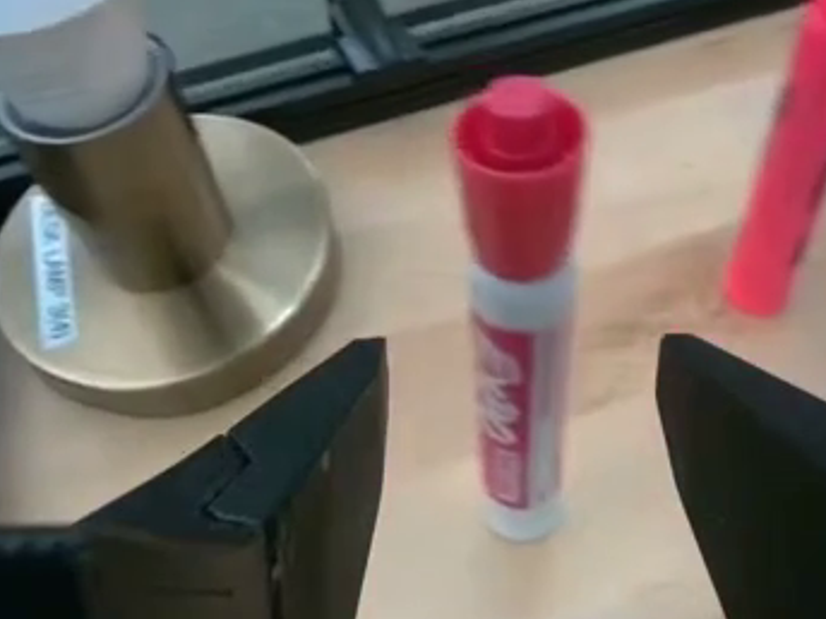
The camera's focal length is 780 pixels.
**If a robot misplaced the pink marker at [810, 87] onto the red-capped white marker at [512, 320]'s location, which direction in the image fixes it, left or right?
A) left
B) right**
B

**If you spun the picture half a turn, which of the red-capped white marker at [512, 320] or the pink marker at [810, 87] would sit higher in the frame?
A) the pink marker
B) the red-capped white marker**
B

